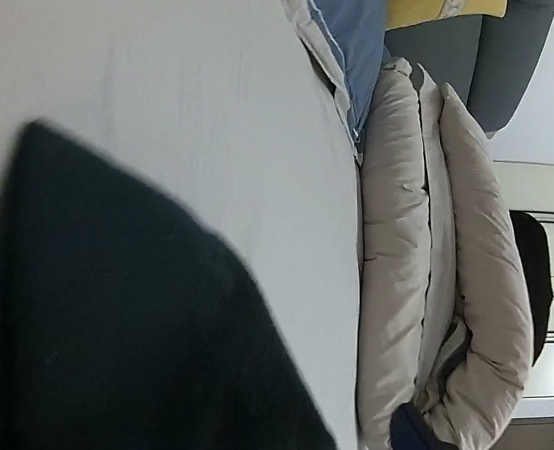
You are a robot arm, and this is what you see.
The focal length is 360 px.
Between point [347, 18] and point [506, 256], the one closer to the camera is point [347, 18].
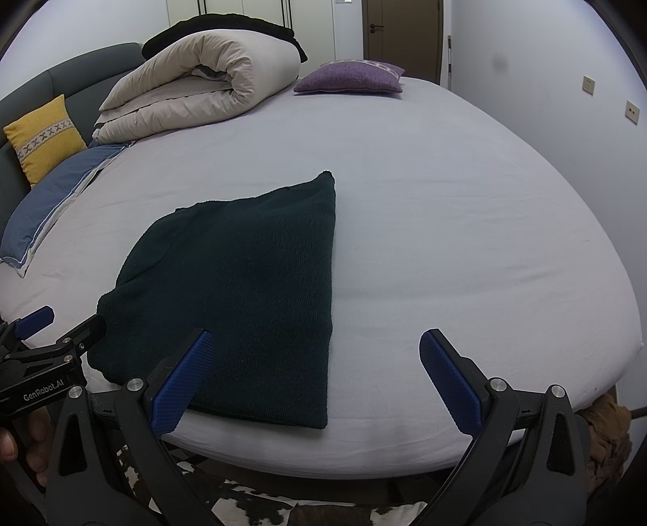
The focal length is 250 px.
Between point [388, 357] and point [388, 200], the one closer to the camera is point [388, 357].
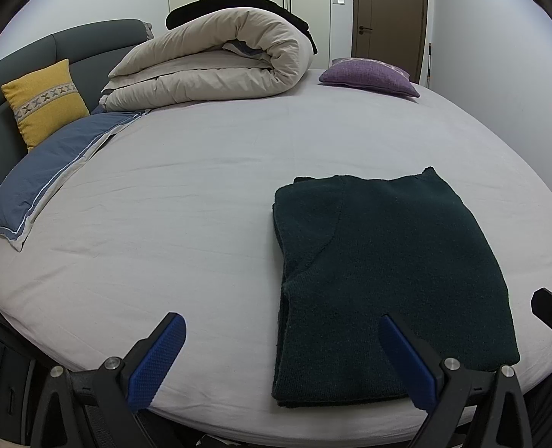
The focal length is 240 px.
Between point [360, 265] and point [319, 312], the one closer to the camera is point [319, 312].
